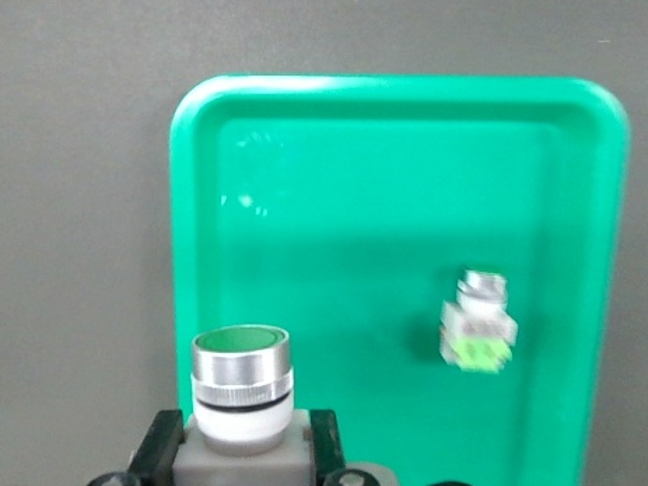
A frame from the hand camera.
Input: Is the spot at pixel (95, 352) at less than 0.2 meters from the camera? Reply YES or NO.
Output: NO
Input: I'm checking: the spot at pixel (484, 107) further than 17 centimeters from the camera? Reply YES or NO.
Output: YES
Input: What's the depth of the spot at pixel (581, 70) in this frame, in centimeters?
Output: That's 34.6 centimeters.
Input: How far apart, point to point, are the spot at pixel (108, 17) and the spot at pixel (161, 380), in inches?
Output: Best guess: 9.4 inches.
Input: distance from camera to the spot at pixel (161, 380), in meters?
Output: Close to 0.370 meters.
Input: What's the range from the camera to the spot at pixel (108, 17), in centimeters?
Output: It's 32.5 centimeters away.
